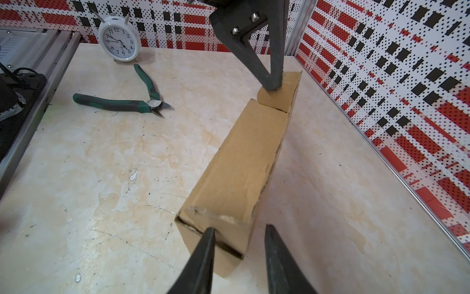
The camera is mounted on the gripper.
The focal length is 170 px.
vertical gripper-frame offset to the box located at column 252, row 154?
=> 15 millimeters up
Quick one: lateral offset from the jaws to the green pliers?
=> 176 millimeters to the left
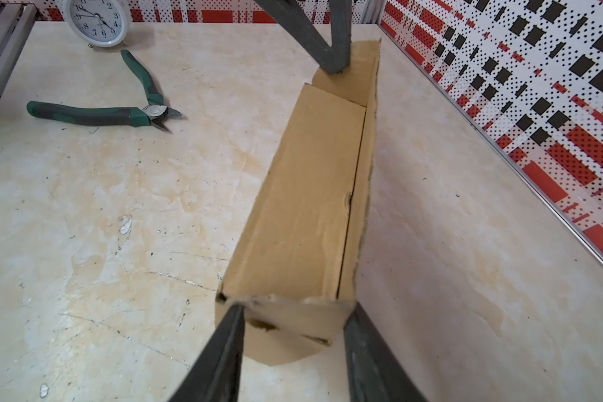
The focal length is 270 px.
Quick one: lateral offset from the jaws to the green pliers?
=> 223 millimeters to the left
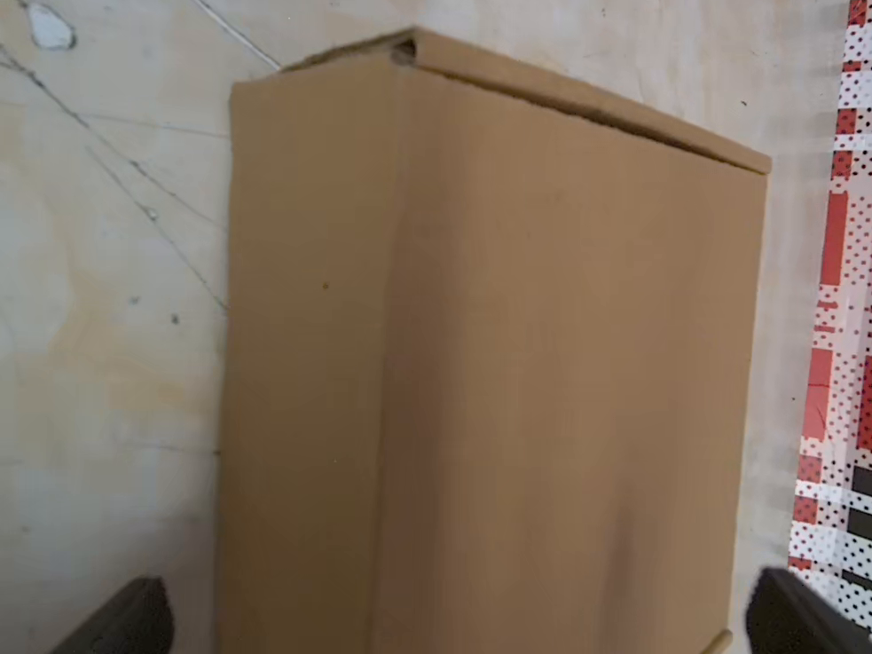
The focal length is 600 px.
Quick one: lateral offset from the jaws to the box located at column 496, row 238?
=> 9 millimeters to the right
